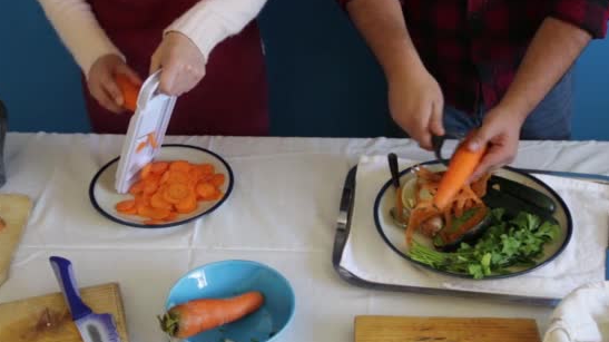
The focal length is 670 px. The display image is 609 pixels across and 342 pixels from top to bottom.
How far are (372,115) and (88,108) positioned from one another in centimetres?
81

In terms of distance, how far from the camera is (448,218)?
1.06 metres

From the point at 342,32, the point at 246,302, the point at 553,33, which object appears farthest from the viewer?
the point at 342,32

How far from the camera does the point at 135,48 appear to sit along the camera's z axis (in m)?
1.45

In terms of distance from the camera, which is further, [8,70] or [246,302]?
[8,70]

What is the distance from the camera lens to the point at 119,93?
118 centimetres

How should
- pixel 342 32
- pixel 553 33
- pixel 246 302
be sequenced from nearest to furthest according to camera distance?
pixel 246 302
pixel 553 33
pixel 342 32

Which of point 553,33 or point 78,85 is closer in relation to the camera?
point 553,33

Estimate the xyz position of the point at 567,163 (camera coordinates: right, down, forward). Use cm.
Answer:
(49, -1, 124)

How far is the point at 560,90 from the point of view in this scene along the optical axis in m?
1.46

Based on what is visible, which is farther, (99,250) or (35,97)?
(35,97)

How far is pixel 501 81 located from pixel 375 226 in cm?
48

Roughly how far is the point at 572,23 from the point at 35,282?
0.98 meters

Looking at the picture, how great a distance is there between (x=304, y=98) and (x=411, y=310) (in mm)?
1075

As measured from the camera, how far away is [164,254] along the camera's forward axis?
1091 mm

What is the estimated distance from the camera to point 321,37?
72.2 inches

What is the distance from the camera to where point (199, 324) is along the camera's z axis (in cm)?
91

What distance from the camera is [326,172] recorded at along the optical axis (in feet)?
4.13

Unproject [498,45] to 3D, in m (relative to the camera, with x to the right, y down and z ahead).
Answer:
(0.39, -0.25, 1.34)

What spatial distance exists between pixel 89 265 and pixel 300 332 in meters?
0.37

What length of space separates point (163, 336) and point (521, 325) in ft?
1.64

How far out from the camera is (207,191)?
119 cm

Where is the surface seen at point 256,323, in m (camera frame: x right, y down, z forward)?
(-0.07, 0.22, 0.98)
